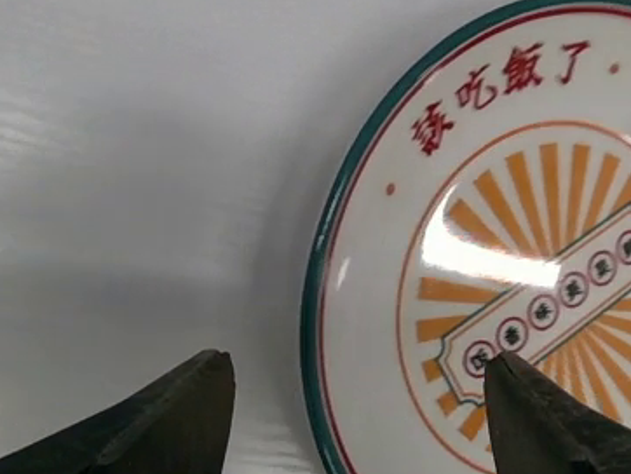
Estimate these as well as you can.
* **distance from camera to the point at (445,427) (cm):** 21
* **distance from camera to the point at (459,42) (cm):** 19
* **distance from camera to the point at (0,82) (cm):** 18
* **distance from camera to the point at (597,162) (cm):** 23
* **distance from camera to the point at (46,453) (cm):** 9
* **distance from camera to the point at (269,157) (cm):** 20
